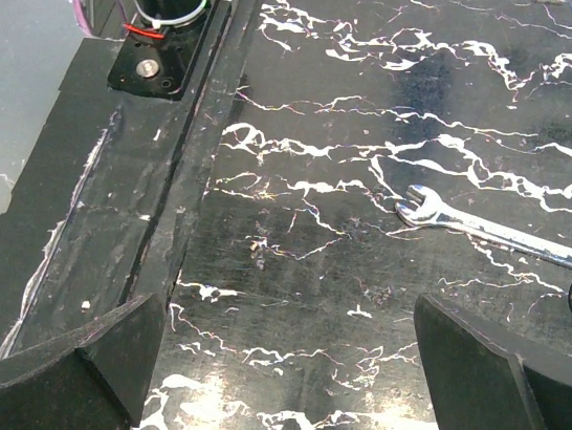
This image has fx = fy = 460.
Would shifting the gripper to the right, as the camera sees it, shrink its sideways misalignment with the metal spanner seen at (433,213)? Yes
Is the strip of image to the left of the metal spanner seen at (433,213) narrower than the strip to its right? No
